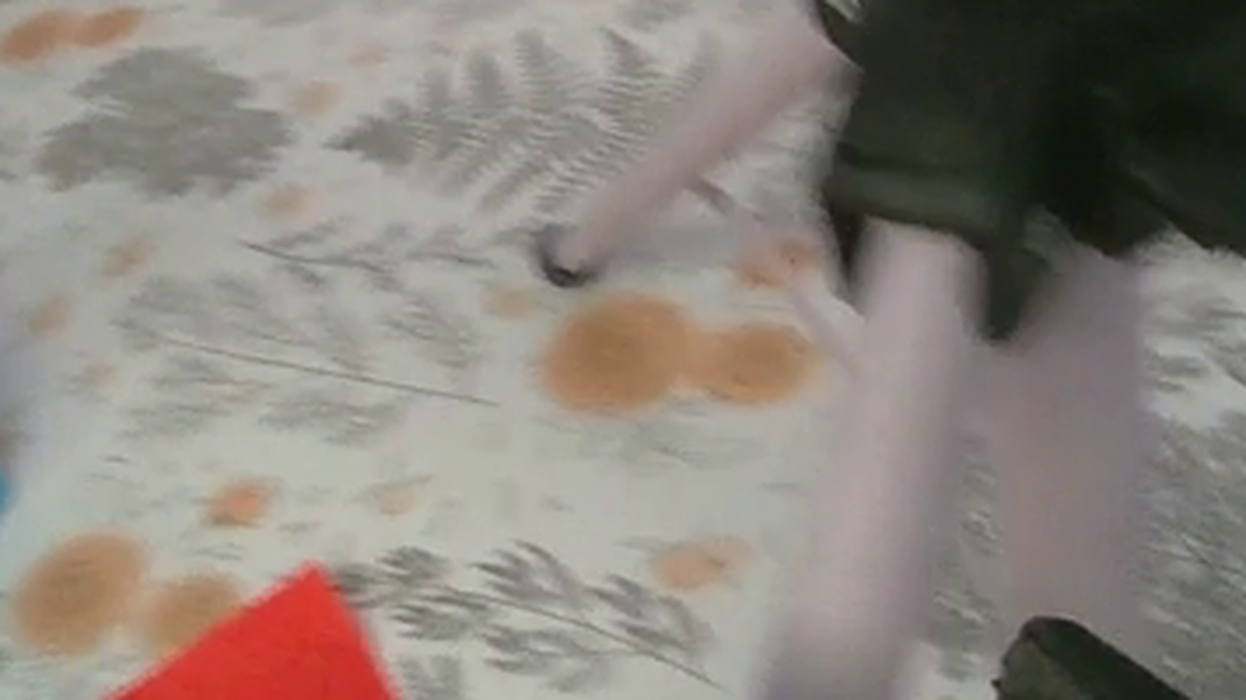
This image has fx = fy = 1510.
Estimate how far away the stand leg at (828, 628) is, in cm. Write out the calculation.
Real size ≈ 1.1 cm
Opposite edges: (779, 616), (909, 649)
Size in the image = √((909 − 779)² + (649 − 616)²) = 134 px
Distance = focal length × real size / size in the image = 1510 × 1.1 / 134 = 12.4 cm
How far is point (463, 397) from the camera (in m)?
0.45
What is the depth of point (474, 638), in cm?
38.6
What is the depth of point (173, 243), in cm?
54.6
